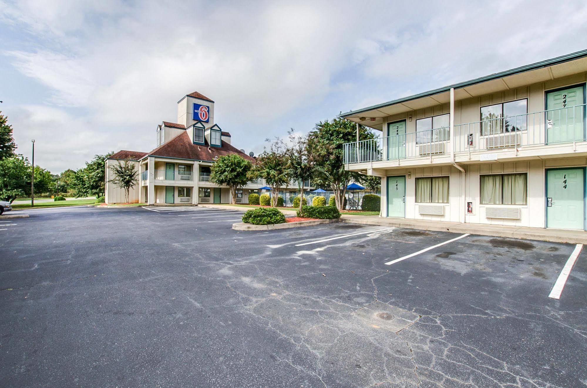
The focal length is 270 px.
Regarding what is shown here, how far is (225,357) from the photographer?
8.72ft

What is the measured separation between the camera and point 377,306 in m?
3.90

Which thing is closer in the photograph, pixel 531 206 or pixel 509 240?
pixel 509 240

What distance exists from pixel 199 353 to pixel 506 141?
13974 millimetres

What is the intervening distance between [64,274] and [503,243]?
11644 millimetres

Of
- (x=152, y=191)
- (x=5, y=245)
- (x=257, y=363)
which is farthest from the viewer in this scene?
(x=152, y=191)

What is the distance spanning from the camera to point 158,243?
27.3ft

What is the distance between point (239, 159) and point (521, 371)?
31.2 meters

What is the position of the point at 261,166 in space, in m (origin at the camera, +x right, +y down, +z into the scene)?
(-2.77, -2.37, 23.28)

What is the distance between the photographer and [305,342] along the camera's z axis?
293 centimetres

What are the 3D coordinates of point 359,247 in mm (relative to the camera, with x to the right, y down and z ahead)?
(1928, 1575, 7953)

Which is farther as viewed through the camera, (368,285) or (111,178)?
(111,178)

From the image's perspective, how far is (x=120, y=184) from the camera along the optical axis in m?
34.0

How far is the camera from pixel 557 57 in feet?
30.8

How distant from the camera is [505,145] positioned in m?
11.6

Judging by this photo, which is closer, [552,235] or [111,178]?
[552,235]

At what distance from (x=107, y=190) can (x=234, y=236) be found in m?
33.4

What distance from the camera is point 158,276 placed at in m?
5.13

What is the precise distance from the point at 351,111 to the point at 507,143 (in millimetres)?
7326

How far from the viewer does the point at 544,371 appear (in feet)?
8.14

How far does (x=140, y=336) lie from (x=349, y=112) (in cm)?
1449

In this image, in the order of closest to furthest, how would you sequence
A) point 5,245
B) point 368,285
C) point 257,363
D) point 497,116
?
1. point 257,363
2. point 368,285
3. point 5,245
4. point 497,116

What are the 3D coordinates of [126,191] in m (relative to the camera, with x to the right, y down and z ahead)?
(-21.43, -0.30, 34.81)
